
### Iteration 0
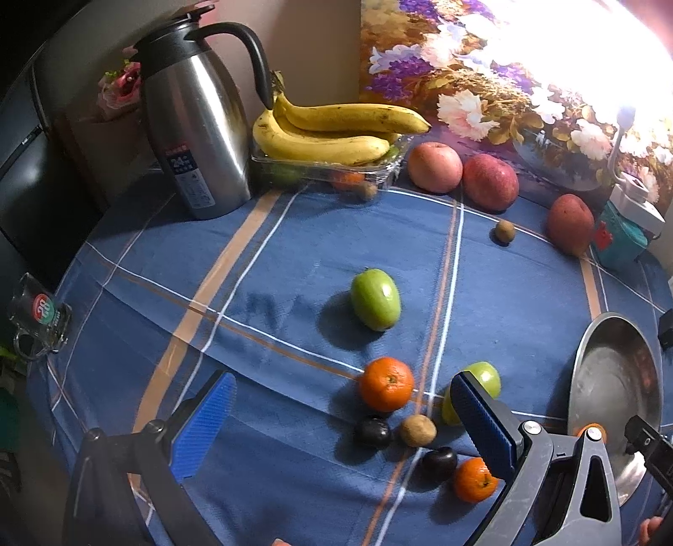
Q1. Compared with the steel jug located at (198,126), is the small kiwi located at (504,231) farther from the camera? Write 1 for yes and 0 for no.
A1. 1


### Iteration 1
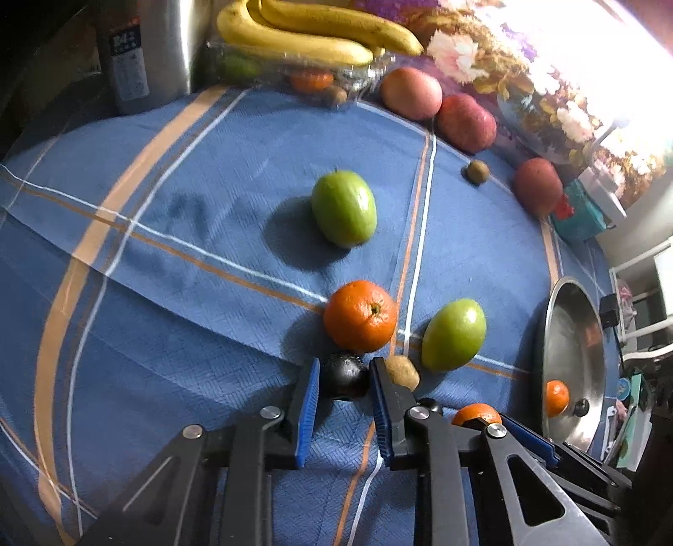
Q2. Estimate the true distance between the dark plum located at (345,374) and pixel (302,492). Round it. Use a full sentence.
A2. A string stretched from the dark plum located at (345,374) to pixel (302,492) would measure 3 inches.

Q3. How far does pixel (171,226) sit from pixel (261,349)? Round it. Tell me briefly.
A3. Straight-line distance, pixel (261,349) to pixel (171,226): 4 inches.

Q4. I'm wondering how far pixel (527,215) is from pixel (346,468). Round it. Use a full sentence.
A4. Taking depth into account, pixel (346,468) and pixel (527,215) are 13 inches apart.


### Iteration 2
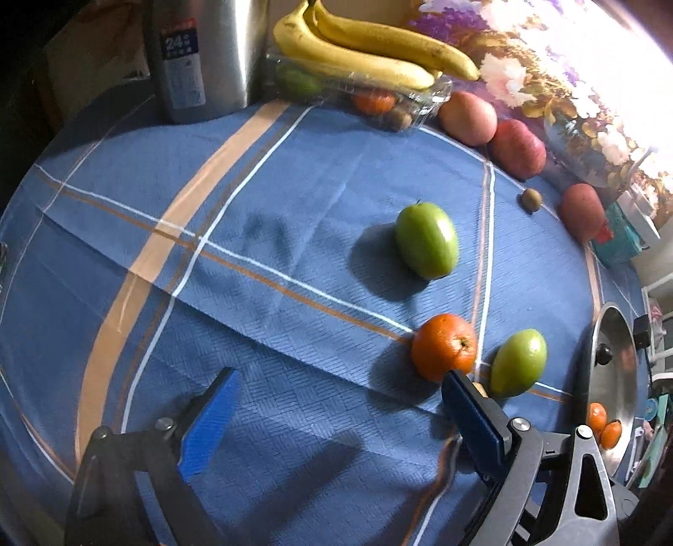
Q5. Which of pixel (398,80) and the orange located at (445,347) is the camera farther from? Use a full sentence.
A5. Given pixel (398,80) and the orange located at (445,347), the farther one from the lens is pixel (398,80).

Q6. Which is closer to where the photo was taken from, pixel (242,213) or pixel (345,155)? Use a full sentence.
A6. Weighing pixel (242,213) against pixel (345,155) for camera distance, the nearer is pixel (242,213).

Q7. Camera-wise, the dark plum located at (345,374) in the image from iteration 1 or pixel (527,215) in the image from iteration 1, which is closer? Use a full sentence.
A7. The nearer to the camera, of the dark plum located at (345,374) in the image from iteration 1 and pixel (527,215) in the image from iteration 1, is the dark plum located at (345,374) in the image from iteration 1.


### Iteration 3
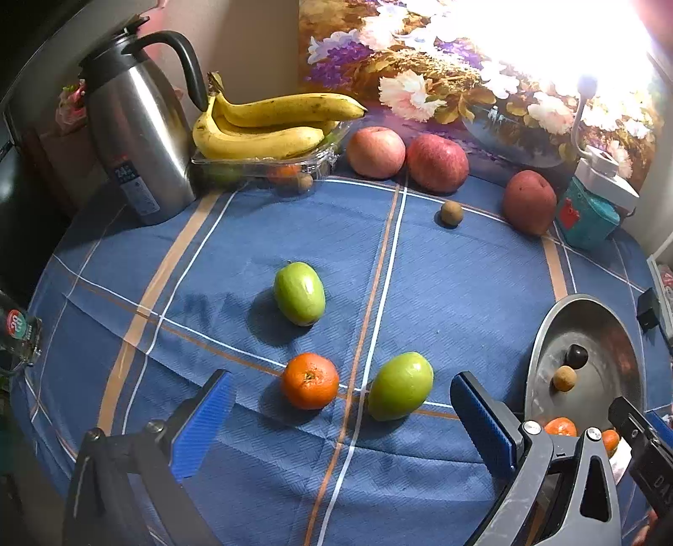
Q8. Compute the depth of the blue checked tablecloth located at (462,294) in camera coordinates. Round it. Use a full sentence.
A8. The distance between the lens and the blue checked tablecloth located at (462,294) is 9 inches.

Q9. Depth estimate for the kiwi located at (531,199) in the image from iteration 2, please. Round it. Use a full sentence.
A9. The camera sees the kiwi located at (531,199) in the image from iteration 2 at a depth of 8 inches.

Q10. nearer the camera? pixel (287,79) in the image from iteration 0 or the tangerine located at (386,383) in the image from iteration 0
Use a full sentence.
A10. Comparing pixel (287,79) in the image from iteration 0 with the tangerine located at (386,383) in the image from iteration 0, the nearer to the camera is the tangerine located at (386,383) in the image from iteration 0.

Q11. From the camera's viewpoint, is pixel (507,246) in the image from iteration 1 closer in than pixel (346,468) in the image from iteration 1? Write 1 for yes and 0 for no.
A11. 0

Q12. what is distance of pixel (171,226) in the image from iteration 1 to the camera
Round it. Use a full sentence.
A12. The z-distance from the camera to pixel (171,226) in the image from iteration 1 is 5 inches.

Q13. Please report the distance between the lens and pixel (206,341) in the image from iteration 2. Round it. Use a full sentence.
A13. From the lens, pixel (206,341) in the image from iteration 2 is about 5 inches away.

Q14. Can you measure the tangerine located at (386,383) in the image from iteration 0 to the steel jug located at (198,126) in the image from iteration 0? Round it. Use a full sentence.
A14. Measured in 3D, the distance from the tangerine located at (386,383) in the image from iteration 0 to the steel jug located at (198,126) in the image from iteration 0 is 12 inches.

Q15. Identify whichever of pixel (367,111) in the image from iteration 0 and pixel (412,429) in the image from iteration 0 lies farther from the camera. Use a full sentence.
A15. Of pixel (367,111) in the image from iteration 0 and pixel (412,429) in the image from iteration 0, the one with the larger depth is pixel (367,111) in the image from iteration 0.

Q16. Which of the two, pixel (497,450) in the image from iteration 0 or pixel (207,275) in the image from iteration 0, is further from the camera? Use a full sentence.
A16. Comparing pixel (207,275) in the image from iteration 0 and pixel (497,450) in the image from iteration 0, the more distant object is pixel (207,275) in the image from iteration 0.

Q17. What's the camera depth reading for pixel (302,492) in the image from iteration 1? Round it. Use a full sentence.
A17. Judging by eye, pixel (302,492) in the image from iteration 1 is 5 inches from the camera.

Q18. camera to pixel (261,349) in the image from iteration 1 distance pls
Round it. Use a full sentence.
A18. The camera is separated from pixel (261,349) in the image from iteration 1 by 5 inches.

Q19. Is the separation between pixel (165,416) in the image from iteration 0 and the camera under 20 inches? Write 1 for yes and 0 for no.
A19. 1

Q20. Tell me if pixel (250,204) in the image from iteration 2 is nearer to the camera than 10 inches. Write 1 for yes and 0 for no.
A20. 1

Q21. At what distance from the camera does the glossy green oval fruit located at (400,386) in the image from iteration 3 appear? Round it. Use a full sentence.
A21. The glossy green oval fruit located at (400,386) in the image from iteration 3 is at a depth of 6 inches.

